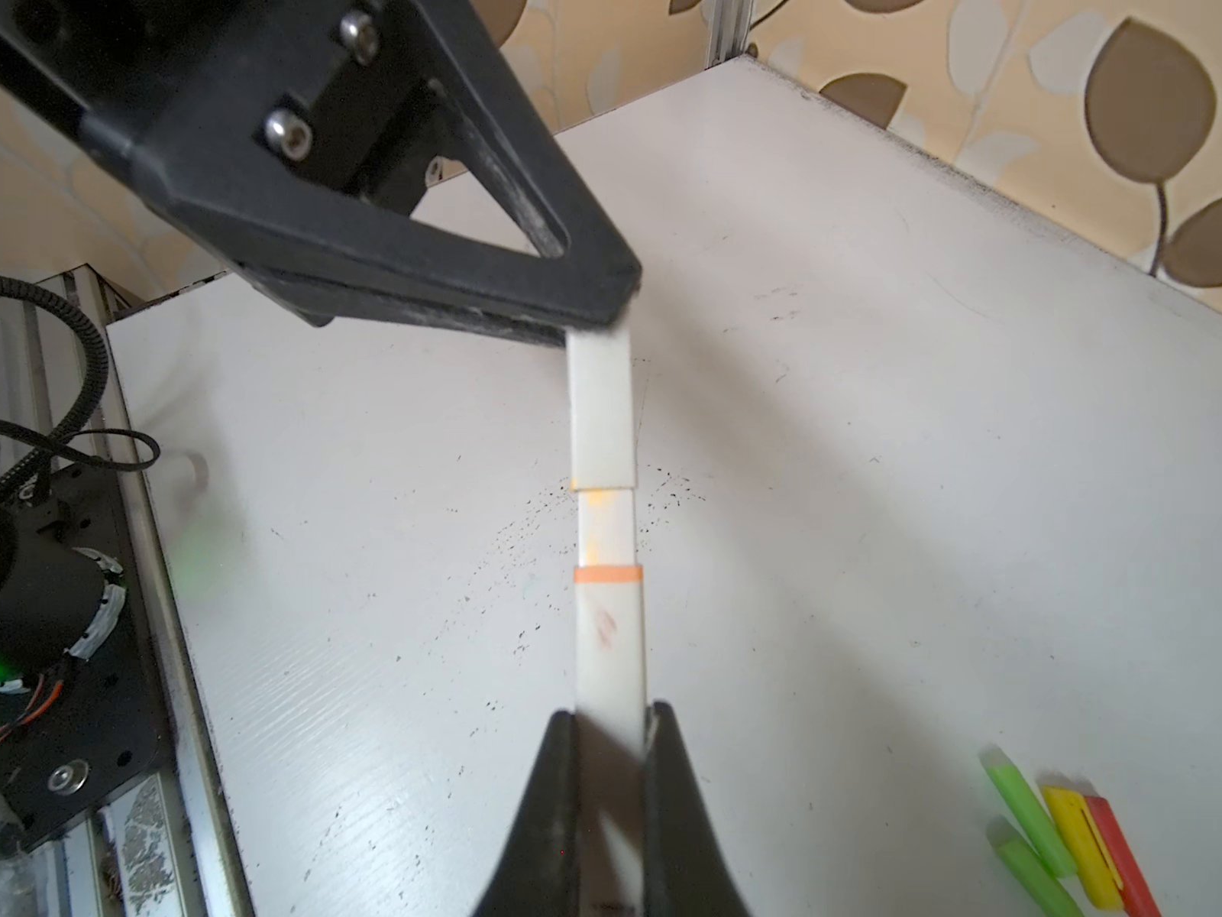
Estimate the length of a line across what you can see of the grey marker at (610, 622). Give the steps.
Real span ~ 1.2 cm
Edges: (575, 623), (644, 622)
Span in pixels = sqrt((644 - 575)**2 + (623 - 622)**2) = 69 px
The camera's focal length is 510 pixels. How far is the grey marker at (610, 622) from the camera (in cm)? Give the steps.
Distance from the camera = focal length * real span / span in pixels = 510 * 1.2 / 69 = 8.9 cm
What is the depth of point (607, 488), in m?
0.098
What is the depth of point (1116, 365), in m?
0.374
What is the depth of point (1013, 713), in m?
0.259
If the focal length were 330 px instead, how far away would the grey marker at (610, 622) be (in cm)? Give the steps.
Distance from the camera = focal length * real span / span in pixels = 330 * 1.2 / 69 = 5.7 cm
